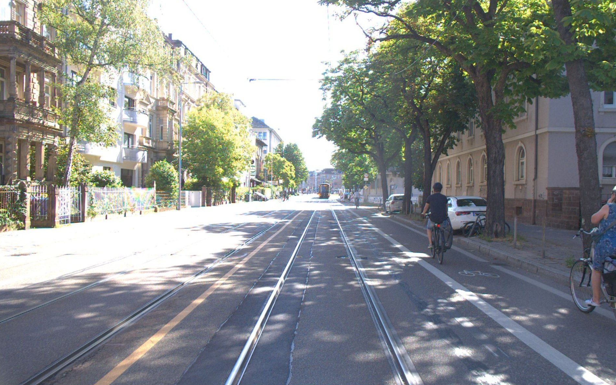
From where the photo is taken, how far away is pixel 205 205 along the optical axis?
150ft

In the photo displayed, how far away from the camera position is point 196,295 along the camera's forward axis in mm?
7873

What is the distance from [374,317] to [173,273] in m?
4.82

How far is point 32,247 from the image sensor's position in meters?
14.2

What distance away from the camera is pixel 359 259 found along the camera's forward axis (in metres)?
12.2

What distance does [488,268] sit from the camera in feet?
38.0

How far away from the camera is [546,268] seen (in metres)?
11.0

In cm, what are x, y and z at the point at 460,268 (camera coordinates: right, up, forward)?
(329, -156, 1134)

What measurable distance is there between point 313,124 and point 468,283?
40.8 meters

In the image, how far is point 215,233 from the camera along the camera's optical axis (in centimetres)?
1910

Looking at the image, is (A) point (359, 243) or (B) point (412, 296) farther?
(A) point (359, 243)

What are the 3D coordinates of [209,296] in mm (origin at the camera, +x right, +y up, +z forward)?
(-1455, -1468, 7797)

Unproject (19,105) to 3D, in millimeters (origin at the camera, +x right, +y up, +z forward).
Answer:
(-13470, 3854, 24690)

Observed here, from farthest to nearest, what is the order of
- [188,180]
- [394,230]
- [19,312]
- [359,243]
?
1. [188,180]
2. [394,230]
3. [359,243]
4. [19,312]

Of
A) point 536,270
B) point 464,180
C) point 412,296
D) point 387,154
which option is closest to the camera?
point 412,296

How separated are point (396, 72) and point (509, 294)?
1438 centimetres

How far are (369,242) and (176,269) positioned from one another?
7691 millimetres

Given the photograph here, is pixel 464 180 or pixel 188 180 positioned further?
pixel 188 180

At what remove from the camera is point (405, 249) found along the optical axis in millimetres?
14794

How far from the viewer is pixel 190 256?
1263cm

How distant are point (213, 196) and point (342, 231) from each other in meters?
29.6

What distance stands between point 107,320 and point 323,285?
3641mm

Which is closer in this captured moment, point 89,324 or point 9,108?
point 89,324
